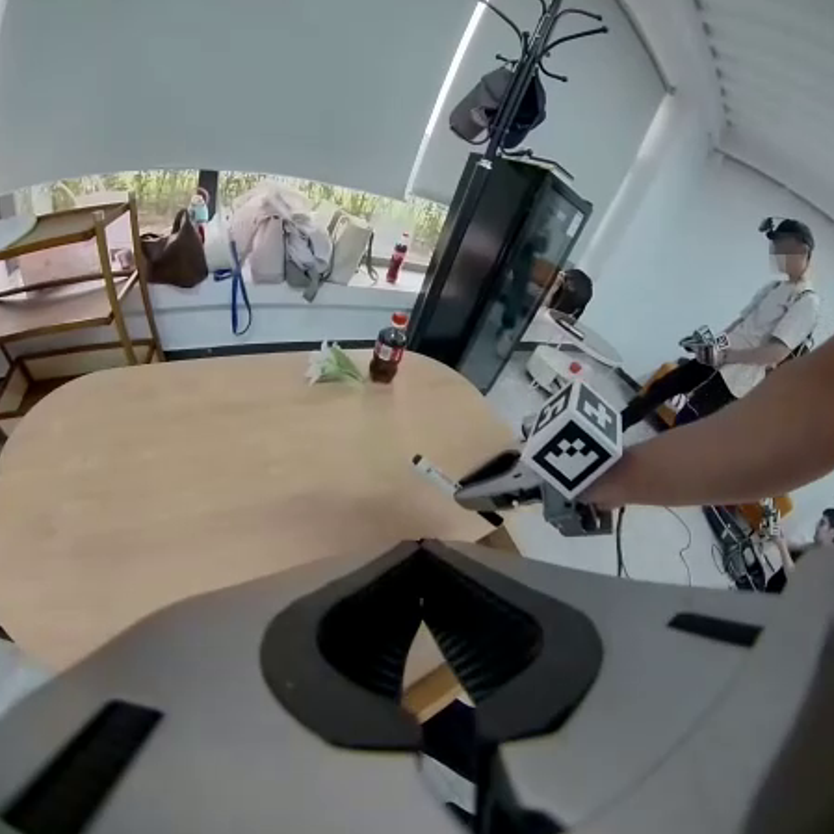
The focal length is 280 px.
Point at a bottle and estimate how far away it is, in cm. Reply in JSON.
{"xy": [390, 346], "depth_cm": 54.8}
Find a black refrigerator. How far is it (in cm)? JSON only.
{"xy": [513, 227], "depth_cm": 86.2}
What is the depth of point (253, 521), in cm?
32.4
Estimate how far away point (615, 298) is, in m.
2.147
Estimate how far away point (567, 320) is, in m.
1.735
